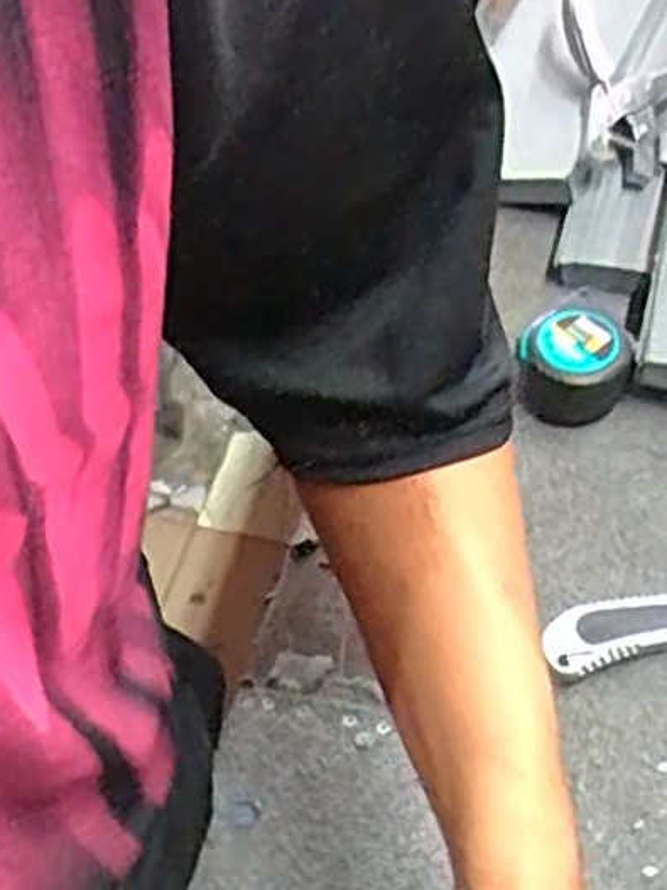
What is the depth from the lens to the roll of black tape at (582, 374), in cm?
64.3
